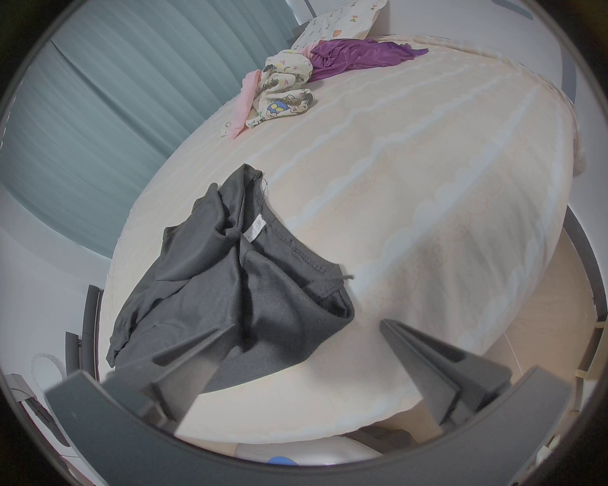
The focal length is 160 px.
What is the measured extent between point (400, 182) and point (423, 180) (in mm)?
19

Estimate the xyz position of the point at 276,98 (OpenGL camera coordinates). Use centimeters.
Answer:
(-5.1, 27.1, -24.3)

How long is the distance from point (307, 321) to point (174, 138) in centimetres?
174.1

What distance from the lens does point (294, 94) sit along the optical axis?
0.728 ft

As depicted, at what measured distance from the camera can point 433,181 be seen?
0.102m

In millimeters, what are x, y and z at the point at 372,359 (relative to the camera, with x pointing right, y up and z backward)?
(40, -67, -78)

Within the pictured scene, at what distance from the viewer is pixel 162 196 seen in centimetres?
41.8

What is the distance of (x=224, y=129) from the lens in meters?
0.346

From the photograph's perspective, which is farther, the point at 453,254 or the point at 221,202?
the point at 221,202

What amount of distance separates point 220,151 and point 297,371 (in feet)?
1.348

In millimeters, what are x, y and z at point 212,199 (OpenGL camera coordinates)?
(-122, 58, -197)

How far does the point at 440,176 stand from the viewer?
101 mm

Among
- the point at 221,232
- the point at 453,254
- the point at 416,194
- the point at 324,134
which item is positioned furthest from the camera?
the point at 324,134

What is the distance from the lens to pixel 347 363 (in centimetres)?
8.3

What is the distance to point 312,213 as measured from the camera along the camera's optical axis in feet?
0.457

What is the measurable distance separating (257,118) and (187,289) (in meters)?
0.331

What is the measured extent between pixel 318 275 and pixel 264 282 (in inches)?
1.61

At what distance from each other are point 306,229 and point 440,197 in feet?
0.351

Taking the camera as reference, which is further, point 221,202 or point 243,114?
point 243,114

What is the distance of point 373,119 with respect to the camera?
0.158 metres

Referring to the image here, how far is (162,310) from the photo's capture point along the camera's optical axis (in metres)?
0.169

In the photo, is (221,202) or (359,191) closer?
(359,191)

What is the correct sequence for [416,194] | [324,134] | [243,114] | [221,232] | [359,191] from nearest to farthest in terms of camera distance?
[416,194] < [359,191] < [221,232] < [324,134] < [243,114]
